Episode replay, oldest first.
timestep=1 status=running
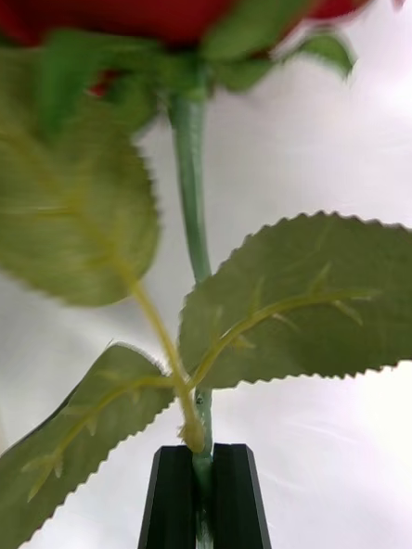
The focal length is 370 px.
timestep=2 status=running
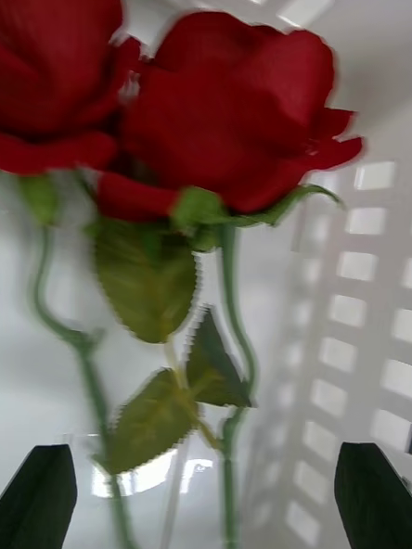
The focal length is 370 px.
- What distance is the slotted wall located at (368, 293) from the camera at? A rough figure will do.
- 20 centimeters.
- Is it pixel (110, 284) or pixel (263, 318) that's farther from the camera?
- Pixel (263, 318).
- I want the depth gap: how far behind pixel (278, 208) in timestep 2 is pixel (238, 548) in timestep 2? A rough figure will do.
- 10 centimeters.
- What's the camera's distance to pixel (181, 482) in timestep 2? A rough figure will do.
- 19 centimeters.
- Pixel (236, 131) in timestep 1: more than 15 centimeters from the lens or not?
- No.
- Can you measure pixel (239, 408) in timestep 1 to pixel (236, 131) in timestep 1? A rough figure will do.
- 9 centimeters.
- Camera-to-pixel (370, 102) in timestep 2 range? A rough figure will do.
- 20 centimeters.
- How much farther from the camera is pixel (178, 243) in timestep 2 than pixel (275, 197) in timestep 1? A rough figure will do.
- 3 centimeters.
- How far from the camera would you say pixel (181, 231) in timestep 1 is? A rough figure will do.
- 12 centimeters.
